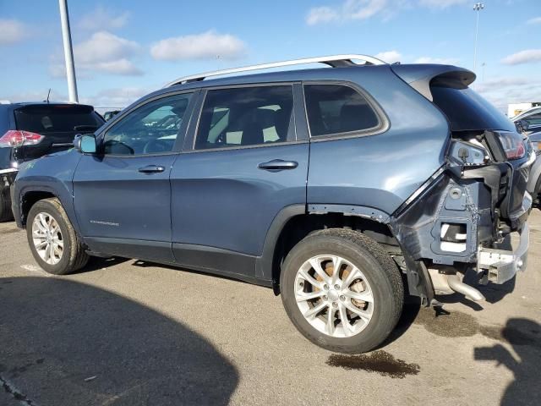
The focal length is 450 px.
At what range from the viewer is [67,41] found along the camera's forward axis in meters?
12.8

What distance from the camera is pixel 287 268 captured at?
3.13m

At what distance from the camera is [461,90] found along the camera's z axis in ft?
10.7

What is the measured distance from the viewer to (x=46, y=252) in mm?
4648

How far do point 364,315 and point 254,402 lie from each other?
897mm

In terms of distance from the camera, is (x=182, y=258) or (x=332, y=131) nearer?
(x=332, y=131)

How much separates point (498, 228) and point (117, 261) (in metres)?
3.92

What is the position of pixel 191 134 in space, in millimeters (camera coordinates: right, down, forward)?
(-634, -546, 3590)

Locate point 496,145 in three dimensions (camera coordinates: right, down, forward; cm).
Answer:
(142, -36, 282)

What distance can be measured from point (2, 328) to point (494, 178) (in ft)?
11.9

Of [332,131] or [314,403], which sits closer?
[314,403]

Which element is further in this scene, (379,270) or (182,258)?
(182,258)

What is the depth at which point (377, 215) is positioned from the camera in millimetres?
2762

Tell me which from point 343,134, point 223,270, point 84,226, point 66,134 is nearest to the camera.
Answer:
point 343,134

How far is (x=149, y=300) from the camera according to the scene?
3.94 metres

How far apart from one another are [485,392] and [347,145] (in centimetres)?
167

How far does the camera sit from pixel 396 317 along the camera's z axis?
2842mm

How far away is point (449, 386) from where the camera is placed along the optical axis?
2.63m

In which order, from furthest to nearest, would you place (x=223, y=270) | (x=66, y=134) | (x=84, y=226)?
(x=66, y=134) > (x=84, y=226) > (x=223, y=270)

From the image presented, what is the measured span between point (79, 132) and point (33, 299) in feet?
12.9

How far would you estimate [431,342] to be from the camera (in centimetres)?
315

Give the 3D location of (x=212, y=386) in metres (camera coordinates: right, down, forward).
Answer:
(-0.34, 1.09, 2.65)

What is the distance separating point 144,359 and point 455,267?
2084mm
